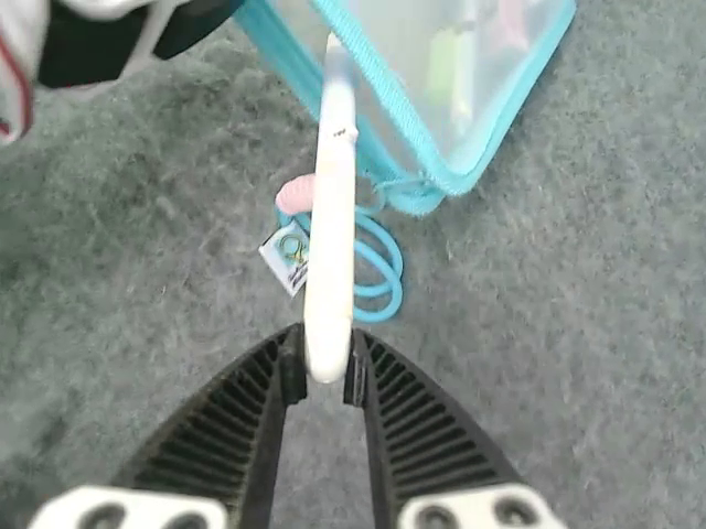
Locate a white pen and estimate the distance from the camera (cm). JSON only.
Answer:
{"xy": [331, 198], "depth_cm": 14.6}

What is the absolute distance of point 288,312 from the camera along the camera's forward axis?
0.843 ft

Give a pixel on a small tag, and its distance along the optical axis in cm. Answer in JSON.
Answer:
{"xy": [287, 256], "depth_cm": 25.9}

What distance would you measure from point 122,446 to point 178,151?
0.146 metres

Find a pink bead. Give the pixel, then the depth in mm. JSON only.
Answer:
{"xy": [293, 195], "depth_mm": 212}

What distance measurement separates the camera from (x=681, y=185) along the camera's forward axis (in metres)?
0.324

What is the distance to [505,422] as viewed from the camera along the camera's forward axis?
277mm

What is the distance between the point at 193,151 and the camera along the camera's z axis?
0.255 metres

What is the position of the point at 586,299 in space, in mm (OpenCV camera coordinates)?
(132, 20, 295)

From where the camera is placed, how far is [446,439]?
9.4 cm

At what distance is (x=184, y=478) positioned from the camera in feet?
0.270

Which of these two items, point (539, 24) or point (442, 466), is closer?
point (442, 466)

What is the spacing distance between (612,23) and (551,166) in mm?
114

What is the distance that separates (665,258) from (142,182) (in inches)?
12.11

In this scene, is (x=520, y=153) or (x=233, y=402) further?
(x=520, y=153)

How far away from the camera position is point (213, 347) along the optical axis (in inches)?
9.77

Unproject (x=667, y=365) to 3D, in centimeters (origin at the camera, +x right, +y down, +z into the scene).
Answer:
(18.5, 6.1, 30.2)

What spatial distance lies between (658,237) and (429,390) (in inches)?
10.67

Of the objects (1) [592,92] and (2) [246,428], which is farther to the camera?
(1) [592,92]

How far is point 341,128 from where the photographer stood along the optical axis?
15.9 cm
